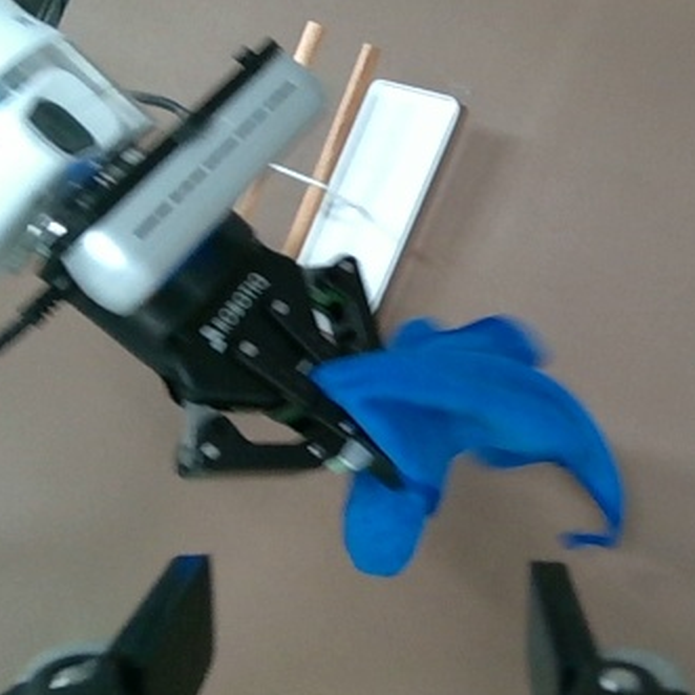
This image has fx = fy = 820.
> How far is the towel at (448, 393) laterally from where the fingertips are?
0.8 inches right
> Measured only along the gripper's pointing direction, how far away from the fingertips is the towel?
About 6.0 inches
